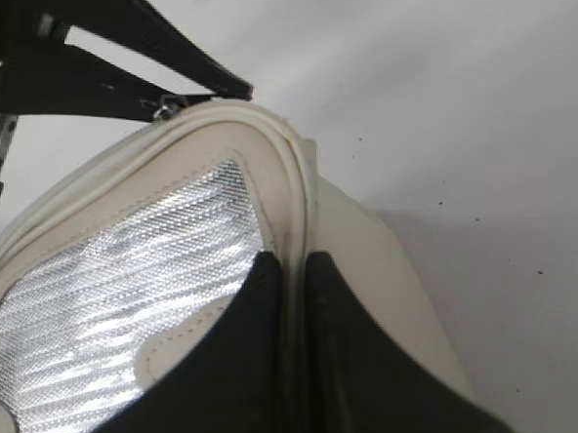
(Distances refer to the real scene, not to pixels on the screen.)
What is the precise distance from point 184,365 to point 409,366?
0.113 ft

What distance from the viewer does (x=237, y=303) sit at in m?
0.094

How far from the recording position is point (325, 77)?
298 mm

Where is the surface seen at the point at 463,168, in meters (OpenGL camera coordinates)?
(0.090, 0.025, -0.244)

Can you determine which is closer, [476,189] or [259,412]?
[259,412]

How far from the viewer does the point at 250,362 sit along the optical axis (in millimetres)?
75

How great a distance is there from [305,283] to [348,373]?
35mm

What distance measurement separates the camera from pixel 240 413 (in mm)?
62

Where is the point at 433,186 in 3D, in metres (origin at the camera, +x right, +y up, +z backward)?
(0.075, 0.016, -0.249)

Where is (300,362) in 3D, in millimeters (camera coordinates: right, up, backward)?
(2, -29, -98)

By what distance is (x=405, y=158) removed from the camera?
259mm

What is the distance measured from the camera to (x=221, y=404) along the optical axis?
64mm

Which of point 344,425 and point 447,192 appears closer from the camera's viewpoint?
point 344,425

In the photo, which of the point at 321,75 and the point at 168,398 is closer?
the point at 168,398

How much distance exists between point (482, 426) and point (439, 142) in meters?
0.214

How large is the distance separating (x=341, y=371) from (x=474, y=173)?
19.5 centimetres

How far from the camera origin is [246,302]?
3.70 inches

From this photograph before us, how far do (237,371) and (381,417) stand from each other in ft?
0.076

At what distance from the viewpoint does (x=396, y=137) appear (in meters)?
0.265

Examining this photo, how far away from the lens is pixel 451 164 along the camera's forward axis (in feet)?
0.812

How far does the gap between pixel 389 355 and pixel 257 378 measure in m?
0.021
